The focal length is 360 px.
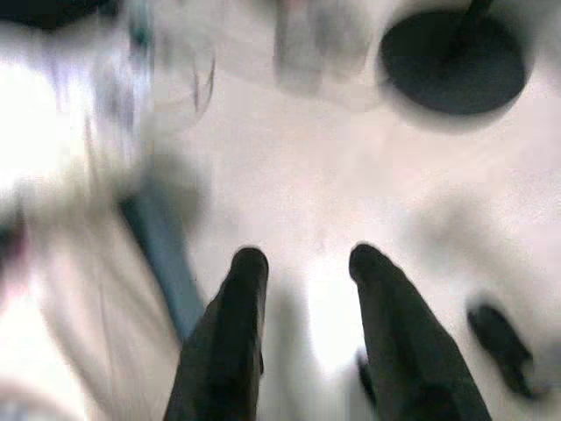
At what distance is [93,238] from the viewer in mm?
356

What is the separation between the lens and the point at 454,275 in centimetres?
70.2

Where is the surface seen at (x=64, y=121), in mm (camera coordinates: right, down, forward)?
(-171, -69, 277)

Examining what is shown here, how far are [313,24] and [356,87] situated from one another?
6.95 inches

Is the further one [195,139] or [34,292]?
[195,139]

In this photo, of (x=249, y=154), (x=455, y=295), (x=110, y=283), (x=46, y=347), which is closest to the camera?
(x=46, y=347)

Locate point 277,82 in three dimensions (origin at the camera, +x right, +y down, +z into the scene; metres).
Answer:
(-0.016, -0.307, 0.863)

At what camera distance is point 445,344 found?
0.068 meters

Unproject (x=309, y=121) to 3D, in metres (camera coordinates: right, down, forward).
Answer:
(0.060, -0.207, 0.835)

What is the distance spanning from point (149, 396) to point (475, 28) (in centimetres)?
94.8

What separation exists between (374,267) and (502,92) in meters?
0.900

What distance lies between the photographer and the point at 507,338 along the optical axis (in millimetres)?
635

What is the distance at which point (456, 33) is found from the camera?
814 mm

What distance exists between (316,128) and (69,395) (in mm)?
700

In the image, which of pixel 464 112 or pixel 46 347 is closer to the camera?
pixel 46 347

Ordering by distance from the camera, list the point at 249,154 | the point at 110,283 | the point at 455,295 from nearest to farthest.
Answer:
the point at 110,283
the point at 455,295
the point at 249,154

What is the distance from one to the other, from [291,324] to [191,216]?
12.83 inches

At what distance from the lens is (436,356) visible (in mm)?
65

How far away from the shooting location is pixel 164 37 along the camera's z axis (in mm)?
913

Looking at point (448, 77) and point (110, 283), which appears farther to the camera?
point (448, 77)

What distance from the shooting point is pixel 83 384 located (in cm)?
25.7

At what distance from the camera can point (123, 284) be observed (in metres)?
0.359

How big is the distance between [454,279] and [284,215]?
14.39 inches
